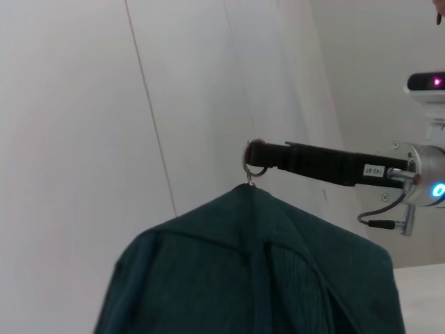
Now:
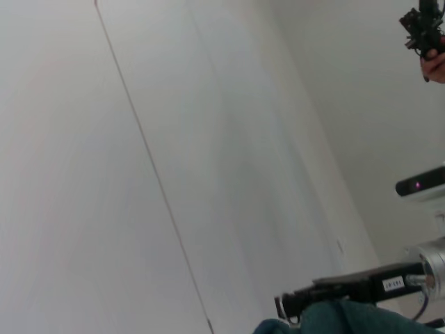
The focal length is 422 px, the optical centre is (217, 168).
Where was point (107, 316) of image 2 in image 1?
[80, 215]
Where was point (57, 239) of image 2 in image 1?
[35, 134]
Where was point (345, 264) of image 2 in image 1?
[326, 209]
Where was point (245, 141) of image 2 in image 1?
[243, 72]
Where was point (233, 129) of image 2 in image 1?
[233, 57]
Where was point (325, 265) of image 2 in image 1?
[305, 206]
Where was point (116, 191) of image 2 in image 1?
[101, 98]
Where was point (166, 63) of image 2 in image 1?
out of view
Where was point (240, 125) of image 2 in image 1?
[240, 55]
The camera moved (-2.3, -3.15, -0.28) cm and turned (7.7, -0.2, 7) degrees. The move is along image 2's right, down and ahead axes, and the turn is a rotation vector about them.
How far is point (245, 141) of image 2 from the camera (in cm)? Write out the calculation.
In image 1: (243, 72)
Lens distortion: small
Without the rotation = (243, 72) rotated by (-7.7, 0.2, -7) degrees = (236, 128)
Shift in y = 128 - 141 = -13 px
Pixels from centre = 128 - 168 = -40 px
Depth = (focal length × move down - pixels from centre × move ahead) / shift = (422 × (-3.15) - (-40) × (-0.28)) / (-13) = (-1329.3 - 11.2) / (-13) = -1340.5 / (-13) = 103.1 cm
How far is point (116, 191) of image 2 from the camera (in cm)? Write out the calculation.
In image 1: (101, 98)
Lens distortion: small
Without the rotation = (101, 98) rotated by (-7.7, 0.2, -7) degrees = (100, 170)
Shift in y = 170 - 191 = -21 px
Pixels from centre = 170 - 168 = 2 px
Depth = (focal length × move down - pixels from centre × move ahead) / shift = (422 × (-3.15) - 2 × (-0.28)) / (-21) = (-1329.3 - (-0.56)) / (-21) = -1328.74 / (-21) = 63.3 cm
